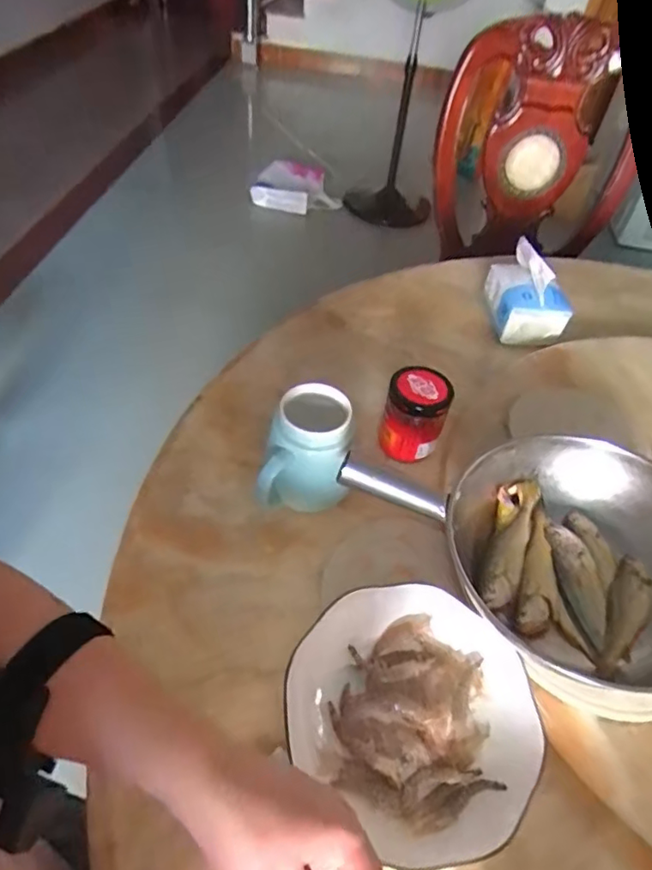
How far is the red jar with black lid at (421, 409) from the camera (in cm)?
61.6
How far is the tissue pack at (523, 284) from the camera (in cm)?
79.6
